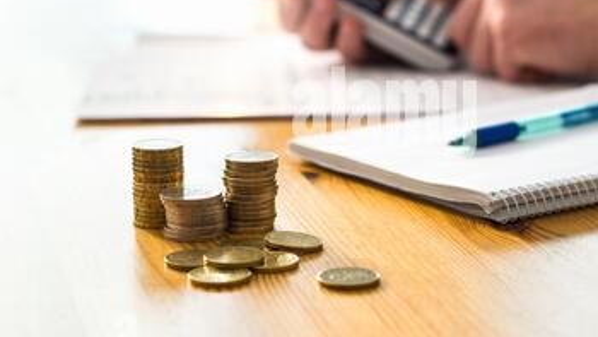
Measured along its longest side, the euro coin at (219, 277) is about 23 mm.
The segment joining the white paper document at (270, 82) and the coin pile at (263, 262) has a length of 364 mm.
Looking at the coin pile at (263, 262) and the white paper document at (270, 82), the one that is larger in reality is the white paper document.
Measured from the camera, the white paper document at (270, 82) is 1064 mm away.
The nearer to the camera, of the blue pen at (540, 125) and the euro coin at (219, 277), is the euro coin.
